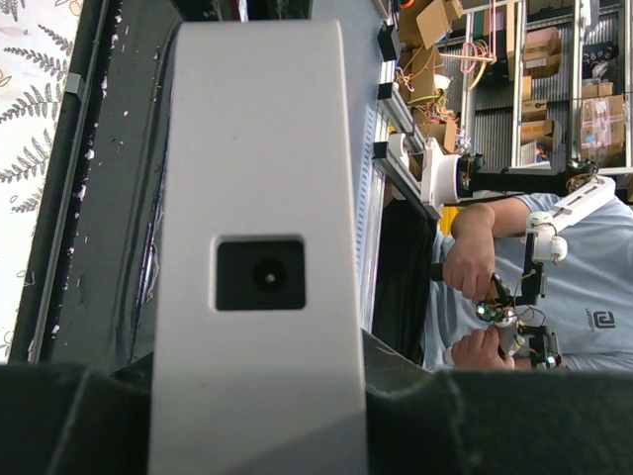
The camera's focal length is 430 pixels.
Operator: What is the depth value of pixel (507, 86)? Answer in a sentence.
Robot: Along the camera's viewing axis, pixel (507, 86) is 379.7 centimetres out.
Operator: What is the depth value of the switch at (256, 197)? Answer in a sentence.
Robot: Along the camera's viewing axis, the switch at (256, 197) is 5.4 centimetres out.
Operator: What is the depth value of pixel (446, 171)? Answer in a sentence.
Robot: Along the camera's viewing axis, pixel (446, 171) is 96.4 centimetres out.
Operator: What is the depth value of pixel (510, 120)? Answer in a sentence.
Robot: Along the camera's viewing axis, pixel (510, 120) is 371.7 centimetres out.
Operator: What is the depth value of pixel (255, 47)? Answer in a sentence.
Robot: Along the camera's viewing axis, pixel (255, 47) is 6.2 centimetres out.
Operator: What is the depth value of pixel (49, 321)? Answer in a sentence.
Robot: Along the camera's viewing axis, pixel (49, 321) is 24.7 centimetres out.
